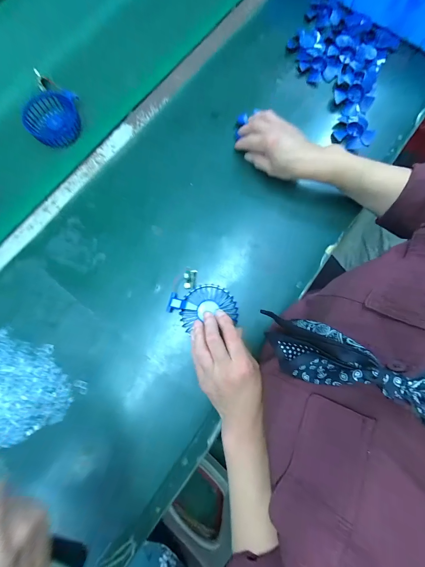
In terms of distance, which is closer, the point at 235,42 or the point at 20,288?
the point at 20,288

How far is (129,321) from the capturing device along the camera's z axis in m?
0.37

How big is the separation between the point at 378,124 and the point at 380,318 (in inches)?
16.96

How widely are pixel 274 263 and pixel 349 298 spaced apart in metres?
0.16

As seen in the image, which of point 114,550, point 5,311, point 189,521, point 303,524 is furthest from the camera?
point 189,521

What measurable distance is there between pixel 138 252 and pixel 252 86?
1.266 ft

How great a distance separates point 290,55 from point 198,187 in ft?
1.10

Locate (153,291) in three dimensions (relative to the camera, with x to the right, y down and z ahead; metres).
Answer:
(-0.092, 0.012, 0.378)

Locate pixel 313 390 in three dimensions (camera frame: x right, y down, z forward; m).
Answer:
(0.092, 0.097, 0.219)

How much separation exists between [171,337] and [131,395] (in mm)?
99

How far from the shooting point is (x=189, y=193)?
417 millimetres

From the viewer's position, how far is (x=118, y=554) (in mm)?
301

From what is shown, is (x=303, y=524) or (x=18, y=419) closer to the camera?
(x=303, y=524)

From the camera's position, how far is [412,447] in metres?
0.16

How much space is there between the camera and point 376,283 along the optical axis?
24.4 cm

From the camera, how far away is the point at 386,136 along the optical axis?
449 mm

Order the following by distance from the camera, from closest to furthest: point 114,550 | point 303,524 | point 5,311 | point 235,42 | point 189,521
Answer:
point 303,524 < point 114,550 < point 5,311 < point 235,42 < point 189,521

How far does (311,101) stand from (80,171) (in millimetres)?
445

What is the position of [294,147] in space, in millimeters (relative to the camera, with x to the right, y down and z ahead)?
(123, -205, 362)

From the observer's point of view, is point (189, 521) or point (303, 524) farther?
point (189, 521)

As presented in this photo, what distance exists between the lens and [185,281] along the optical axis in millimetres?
376

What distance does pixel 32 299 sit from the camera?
1.206 feet

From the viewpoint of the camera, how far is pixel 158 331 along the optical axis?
36.3 cm
